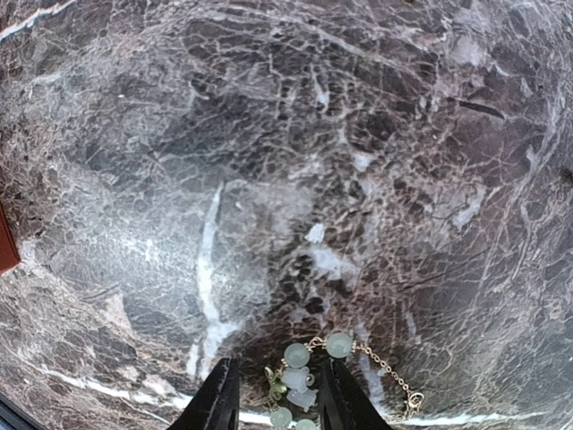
For the fingers to point straight at the reddish-brown box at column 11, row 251, how much horizontal and vertical travel is needed in cm? A rough figure will do. -> left: 12 centimetres, up: 3 centimetres
Say the depth of the reddish-brown box. Measure in cm. A rough figure will do. -> 10 centimetres
